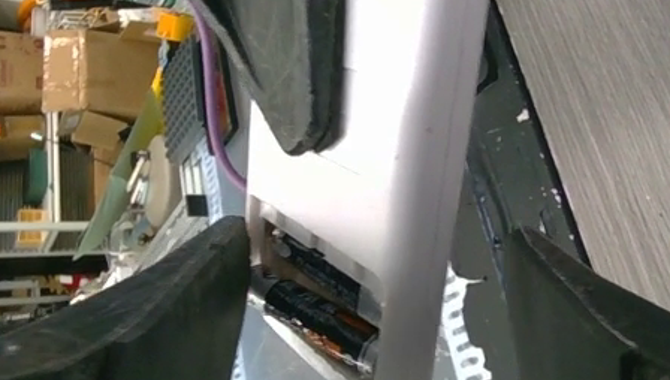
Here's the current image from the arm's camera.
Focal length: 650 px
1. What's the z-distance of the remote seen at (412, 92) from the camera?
Approximately 10.3 cm
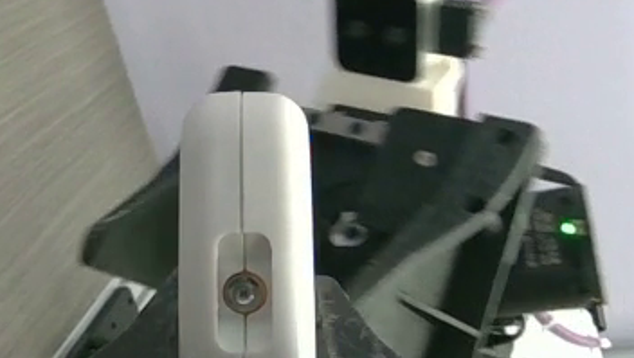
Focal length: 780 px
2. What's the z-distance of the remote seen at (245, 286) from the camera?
Approximately 9.5 cm
